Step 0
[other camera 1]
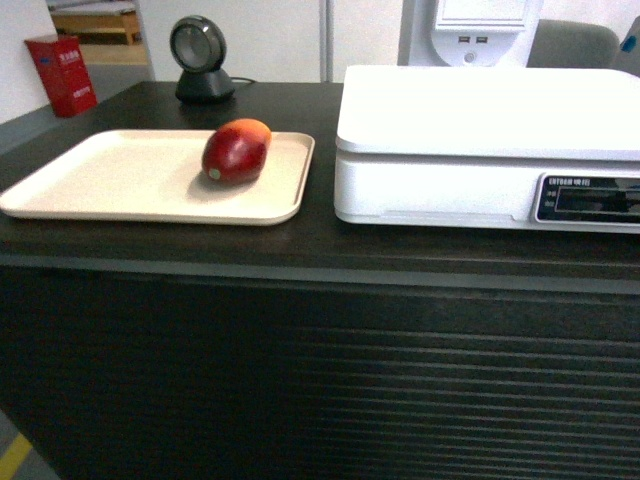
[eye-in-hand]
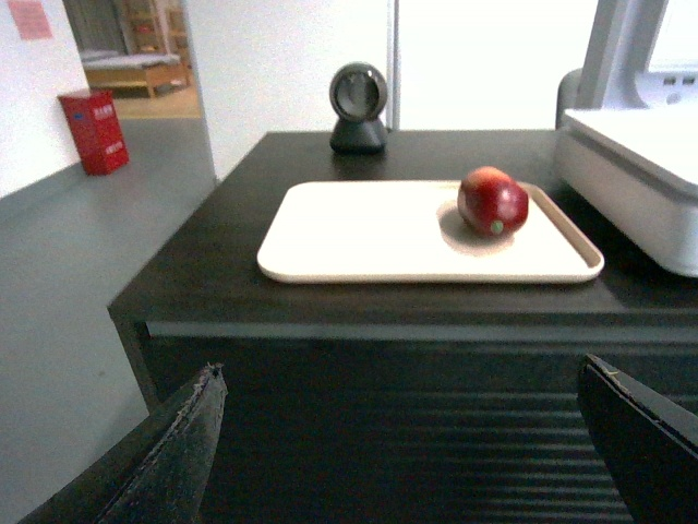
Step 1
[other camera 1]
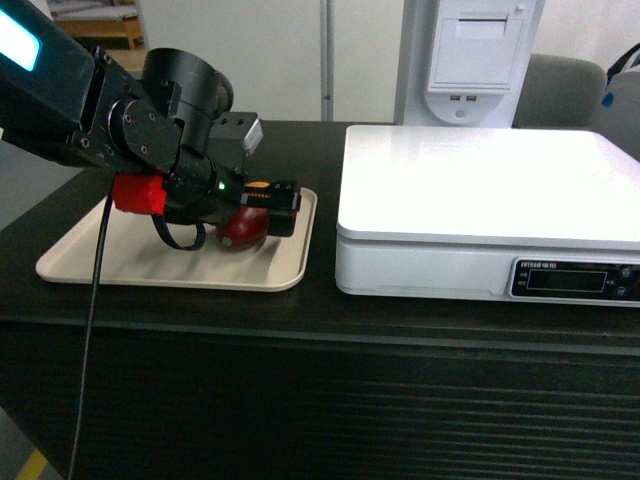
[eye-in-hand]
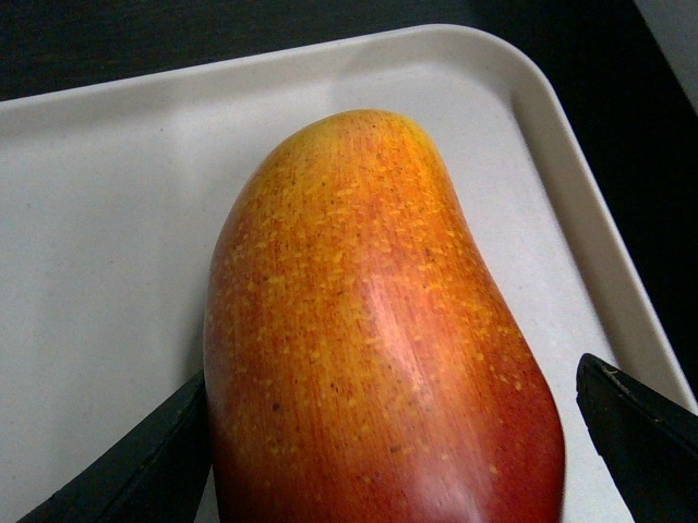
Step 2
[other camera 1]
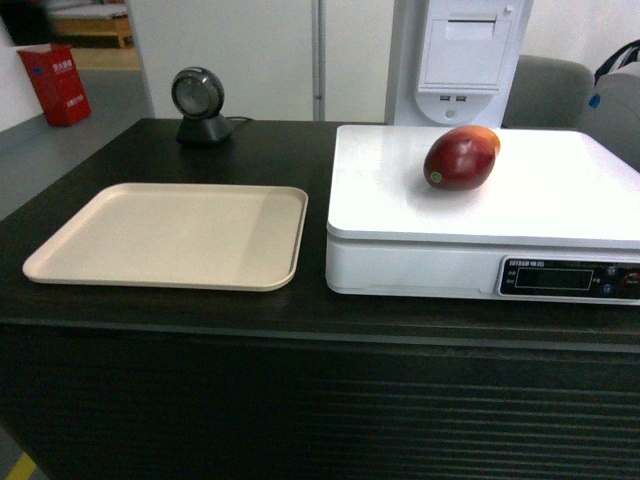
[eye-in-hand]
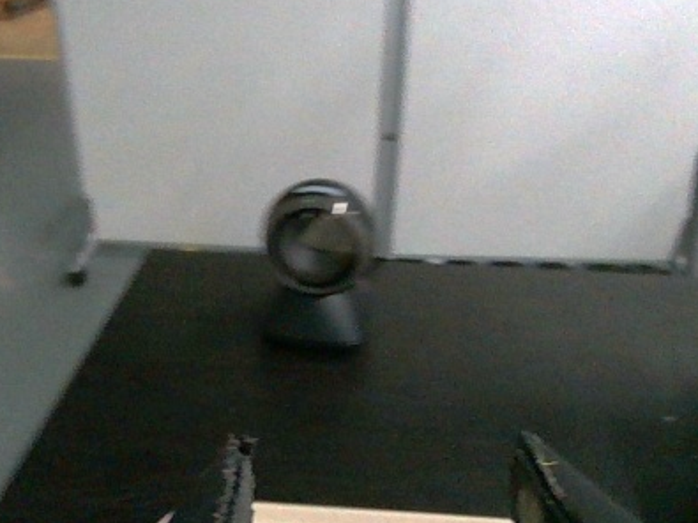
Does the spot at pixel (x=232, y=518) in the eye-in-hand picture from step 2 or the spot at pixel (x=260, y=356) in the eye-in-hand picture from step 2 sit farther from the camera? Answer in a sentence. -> The spot at pixel (x=260, y=356) in the eye-in-hand picture from step 2 is deeper.
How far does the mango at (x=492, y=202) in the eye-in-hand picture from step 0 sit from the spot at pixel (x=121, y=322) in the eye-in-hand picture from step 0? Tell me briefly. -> Looks like 34.5cm.
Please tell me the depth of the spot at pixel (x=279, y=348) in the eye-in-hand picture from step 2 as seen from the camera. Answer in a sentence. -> It's about 59.1cm away.
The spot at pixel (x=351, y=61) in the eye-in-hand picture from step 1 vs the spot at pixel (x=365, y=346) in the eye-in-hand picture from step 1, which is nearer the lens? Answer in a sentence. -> The spot at pixel (x=365, y=346) in the eye-in-hand picture from step 1 is nearer the lens.
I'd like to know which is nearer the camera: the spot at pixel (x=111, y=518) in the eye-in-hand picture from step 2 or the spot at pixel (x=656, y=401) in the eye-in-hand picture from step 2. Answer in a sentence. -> The spot at pixel (x=111, y=518) in the eye-in-hand picture from step 2 is closest.
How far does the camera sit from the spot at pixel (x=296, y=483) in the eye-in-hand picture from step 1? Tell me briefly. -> 6.3cm, roughly.
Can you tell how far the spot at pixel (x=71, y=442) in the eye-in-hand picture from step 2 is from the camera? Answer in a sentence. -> I'd say 48.1cm.
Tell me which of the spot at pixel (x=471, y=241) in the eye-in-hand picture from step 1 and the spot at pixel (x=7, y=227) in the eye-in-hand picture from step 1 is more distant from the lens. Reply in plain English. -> Farther: the spot at pixel (x=7, y=227) in the eye-in-hand picture from step 1
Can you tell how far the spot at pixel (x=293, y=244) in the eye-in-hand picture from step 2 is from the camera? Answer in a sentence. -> The depth is 57.4cm.
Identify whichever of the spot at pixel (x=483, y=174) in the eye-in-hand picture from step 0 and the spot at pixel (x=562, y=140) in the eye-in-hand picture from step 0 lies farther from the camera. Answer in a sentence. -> The spot at pixel (x=562, y=140) in the eye-in-hand picture from step 0, it's more distant.
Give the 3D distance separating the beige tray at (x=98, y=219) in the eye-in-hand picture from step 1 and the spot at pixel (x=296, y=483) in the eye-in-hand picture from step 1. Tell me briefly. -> Roughly 10.2cm in a straight line.
